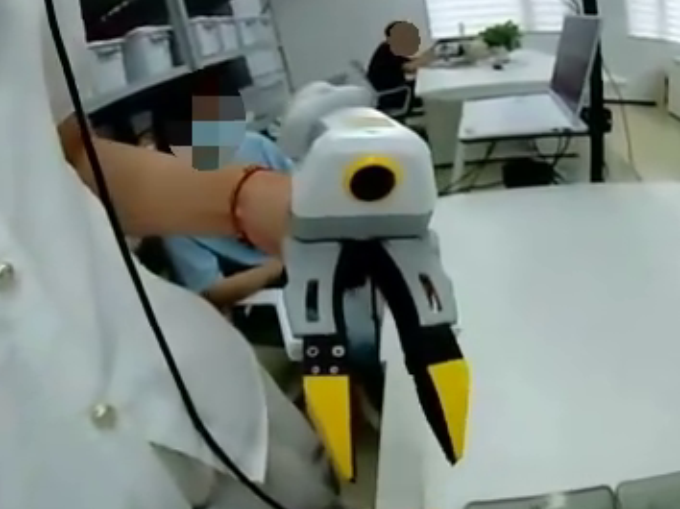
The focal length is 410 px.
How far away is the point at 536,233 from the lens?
593 mm

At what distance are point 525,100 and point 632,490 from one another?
3.143 feet

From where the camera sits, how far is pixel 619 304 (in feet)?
1.362

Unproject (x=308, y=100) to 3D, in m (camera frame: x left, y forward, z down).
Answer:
(0.019, 0.204, -0.081)

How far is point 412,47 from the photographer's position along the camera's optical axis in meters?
3.104

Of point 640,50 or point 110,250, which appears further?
point 640,50

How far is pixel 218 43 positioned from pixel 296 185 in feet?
7.916

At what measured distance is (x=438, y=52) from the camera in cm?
325.9

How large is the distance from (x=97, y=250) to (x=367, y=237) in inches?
6.11

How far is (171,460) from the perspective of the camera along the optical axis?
0.183 metres

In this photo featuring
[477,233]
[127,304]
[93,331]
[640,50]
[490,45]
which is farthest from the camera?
[640,50]

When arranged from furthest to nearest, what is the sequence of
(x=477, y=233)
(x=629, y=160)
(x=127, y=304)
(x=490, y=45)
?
(x=490, y=45) → (x=629, y=160) → (x=477, y=233) → (x=127, y=304)

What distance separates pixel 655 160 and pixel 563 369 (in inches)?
118.76

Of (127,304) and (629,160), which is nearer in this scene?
(127,304)

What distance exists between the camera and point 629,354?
13.74 inches

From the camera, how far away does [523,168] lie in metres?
2.060

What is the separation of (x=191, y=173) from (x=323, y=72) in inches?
178.85

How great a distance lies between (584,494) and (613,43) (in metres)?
5.057

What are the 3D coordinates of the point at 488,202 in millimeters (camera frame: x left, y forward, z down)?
(-271, 719, -103)

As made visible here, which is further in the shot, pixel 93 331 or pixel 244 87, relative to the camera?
pixel 244 87

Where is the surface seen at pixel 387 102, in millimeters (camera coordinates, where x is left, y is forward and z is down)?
(-356, 3384, -1340)

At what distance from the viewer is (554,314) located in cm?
43.7

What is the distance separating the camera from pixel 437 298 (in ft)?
0.686
